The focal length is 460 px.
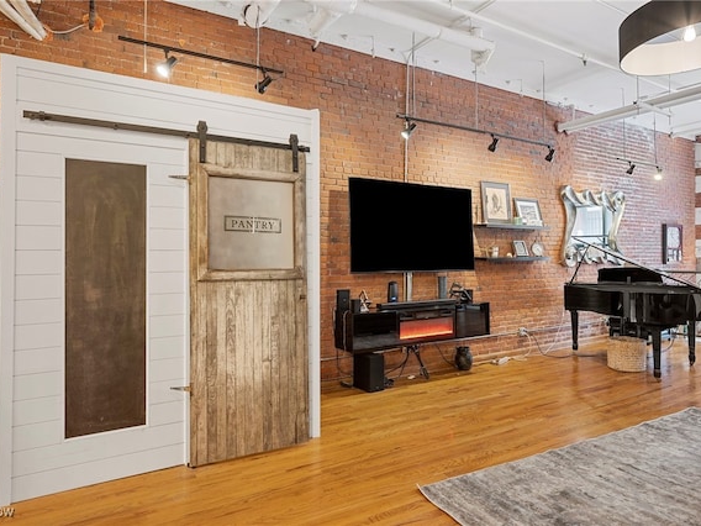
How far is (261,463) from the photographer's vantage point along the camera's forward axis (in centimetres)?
309

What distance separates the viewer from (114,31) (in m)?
3.97

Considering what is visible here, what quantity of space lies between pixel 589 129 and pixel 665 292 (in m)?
3.47

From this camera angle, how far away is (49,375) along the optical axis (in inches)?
105

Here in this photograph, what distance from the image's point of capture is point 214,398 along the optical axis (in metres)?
3.09

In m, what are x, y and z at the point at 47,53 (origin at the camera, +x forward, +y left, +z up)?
(3.71, 2.48, 1.71)

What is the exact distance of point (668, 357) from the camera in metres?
6.39

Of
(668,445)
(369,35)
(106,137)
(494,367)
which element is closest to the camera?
(106,137)

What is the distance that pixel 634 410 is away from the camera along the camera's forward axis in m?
4.17

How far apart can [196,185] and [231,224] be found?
0.34 m

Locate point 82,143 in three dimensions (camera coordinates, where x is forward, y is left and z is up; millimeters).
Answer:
(2769, 1637, 726)

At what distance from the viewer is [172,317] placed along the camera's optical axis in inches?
119

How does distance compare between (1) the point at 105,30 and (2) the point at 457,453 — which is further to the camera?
(1) the point at 105,30

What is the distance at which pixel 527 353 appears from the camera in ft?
21.6

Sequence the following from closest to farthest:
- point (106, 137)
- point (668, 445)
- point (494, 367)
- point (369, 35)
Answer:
point (106, 137) → point (668, 445) → point (369, 35) → point (494, 367)

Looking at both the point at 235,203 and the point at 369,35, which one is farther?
the point at 369,35

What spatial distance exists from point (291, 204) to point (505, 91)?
14.8 ft

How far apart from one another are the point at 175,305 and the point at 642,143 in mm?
8754

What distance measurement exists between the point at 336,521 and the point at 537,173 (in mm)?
5944

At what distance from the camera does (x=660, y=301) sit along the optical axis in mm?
5095

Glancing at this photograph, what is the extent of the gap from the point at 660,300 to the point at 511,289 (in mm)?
1818

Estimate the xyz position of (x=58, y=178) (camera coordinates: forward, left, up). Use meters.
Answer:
(2.71, 1.74, 0.50)
